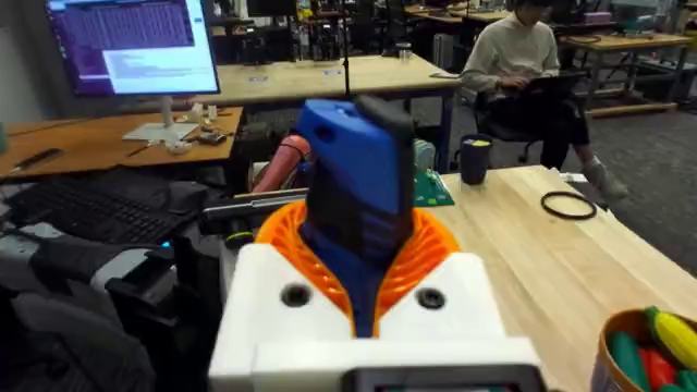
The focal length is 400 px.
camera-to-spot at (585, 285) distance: 24.3 inches.
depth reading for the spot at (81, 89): 61.0 inches.
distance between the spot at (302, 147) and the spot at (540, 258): 24.9 inches.
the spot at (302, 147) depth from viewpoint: 41.5 inches.
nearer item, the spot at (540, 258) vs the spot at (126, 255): The spot at (126, 255).
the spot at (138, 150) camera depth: 57.6 inches.
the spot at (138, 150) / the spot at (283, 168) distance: 29.5 inches.
